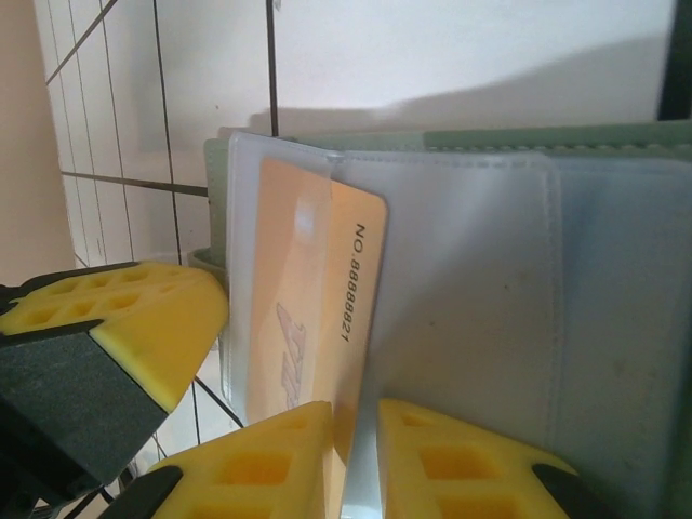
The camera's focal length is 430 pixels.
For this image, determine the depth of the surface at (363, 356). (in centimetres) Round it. approximately 9 centimetres
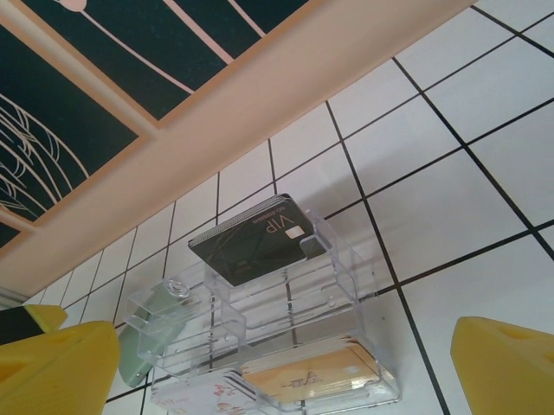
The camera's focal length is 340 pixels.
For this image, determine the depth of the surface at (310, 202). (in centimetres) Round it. approximately 38 centimetres
